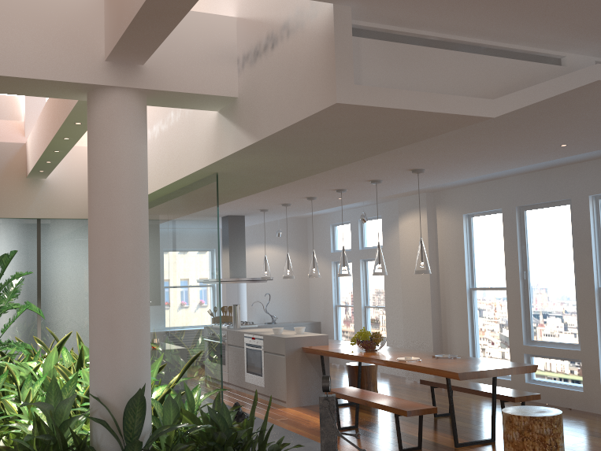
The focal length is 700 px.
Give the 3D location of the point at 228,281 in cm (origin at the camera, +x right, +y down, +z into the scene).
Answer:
(-106, 81, 1013)

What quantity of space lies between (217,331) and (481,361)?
2.95 meters

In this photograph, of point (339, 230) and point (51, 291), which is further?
point (339, 230)

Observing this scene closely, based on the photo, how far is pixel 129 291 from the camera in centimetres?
367

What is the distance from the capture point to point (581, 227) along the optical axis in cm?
774

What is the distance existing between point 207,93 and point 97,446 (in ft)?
6.59

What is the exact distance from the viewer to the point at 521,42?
3.66 metres

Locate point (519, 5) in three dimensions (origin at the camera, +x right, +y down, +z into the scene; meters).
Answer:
(0.98, -0.98, 3.16)

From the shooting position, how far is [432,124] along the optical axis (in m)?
3.52

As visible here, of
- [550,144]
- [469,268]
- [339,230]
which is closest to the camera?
[550,144]

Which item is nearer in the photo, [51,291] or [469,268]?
[51,291]

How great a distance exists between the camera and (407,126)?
3.54m

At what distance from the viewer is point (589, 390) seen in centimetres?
763

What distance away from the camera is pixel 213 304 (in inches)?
189

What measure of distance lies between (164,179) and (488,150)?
2643 mm

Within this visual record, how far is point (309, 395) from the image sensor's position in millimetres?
8447

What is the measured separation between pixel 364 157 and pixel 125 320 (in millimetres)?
1773

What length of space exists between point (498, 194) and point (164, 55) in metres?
6.02

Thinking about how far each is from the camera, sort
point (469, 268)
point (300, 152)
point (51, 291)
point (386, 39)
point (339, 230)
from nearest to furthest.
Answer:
1. point (386, 39)
2. point (300, 152)
3. point (51, 291)
4. point (469, 268)
5. point (339, 230)

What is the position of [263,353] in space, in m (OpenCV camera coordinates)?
(-0.48, 1.63, 8.92)

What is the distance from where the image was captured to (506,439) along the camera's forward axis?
5656 mm

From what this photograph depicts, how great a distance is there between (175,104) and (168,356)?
246 cm
